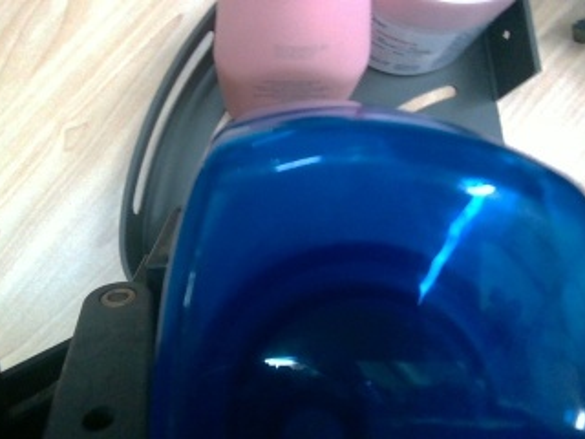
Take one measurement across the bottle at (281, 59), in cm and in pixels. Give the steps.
Physical size ≈ 6.6 cm
Edges: (214, 59), (366, 59)
Apparent size = 366 − 214 = 152 px
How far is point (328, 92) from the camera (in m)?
0.184
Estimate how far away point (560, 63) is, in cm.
24.5
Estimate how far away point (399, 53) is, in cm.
22.0
